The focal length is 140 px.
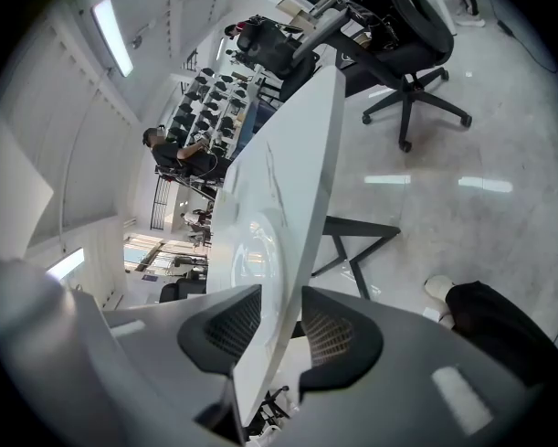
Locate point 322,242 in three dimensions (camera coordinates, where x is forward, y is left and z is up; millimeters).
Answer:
(996, -326, -144)

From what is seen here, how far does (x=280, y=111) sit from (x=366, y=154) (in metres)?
0.866

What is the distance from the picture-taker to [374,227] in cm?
45.2

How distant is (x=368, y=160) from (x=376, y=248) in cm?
55.9

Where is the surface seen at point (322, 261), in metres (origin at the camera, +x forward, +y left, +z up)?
(0.966, -0.320, -0.282)

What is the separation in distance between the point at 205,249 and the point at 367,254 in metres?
6.633

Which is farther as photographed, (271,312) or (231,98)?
(231,98)

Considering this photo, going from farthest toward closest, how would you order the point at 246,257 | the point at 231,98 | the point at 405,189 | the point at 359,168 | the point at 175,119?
the point at 231,98, the point at 175,119, the point at 359,168, the point at 405,189, the point at 246,257

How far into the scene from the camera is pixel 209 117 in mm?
2010

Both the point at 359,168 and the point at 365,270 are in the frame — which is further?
the point at 359,168

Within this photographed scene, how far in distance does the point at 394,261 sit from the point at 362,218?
12.43 inches

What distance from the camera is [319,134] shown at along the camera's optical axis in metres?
0.102

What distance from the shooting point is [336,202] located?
955mm

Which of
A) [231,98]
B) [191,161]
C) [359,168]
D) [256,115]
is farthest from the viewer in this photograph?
[231,98]

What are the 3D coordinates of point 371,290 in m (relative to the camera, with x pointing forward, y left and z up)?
(0.650, -0.518, -0.380)

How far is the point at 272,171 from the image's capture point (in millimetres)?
171

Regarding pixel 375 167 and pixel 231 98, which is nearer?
pixel 375 167

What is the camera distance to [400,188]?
1.907 feet

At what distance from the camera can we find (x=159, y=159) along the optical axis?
106.9 cm

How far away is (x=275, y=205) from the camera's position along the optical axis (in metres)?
0.148

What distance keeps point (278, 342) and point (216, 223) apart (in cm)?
23.7

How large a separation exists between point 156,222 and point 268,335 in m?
8.565

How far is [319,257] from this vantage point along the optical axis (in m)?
1.003
